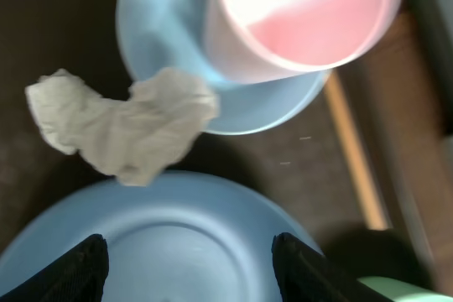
**Pulling the crumpled white tissue to centre it in the picture: is the trailing edge its right or left side?**
left

**Is more or less of the crumpled white tissue found on the photo's left half than on its right half?**
more

